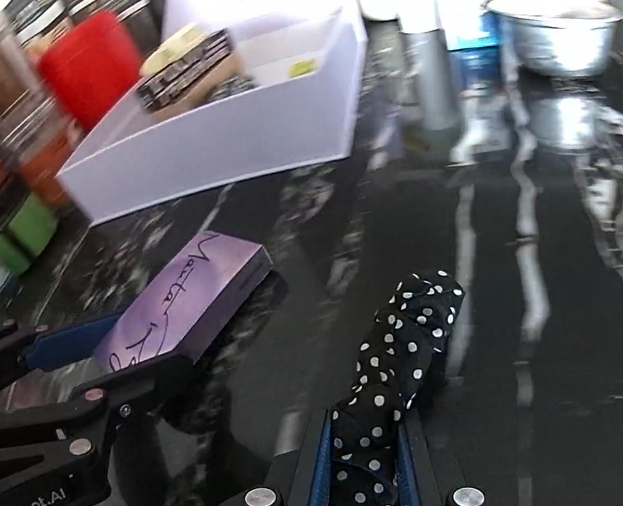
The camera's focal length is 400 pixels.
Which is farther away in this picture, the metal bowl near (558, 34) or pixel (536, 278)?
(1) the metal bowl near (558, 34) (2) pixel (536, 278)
(1) the metal bowl near (558, 34)

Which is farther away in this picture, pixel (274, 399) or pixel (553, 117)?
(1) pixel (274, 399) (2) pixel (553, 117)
(2) pixel (553, 117)

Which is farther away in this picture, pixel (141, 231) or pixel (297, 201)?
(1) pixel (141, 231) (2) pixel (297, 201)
(1) pixel (141, 231)

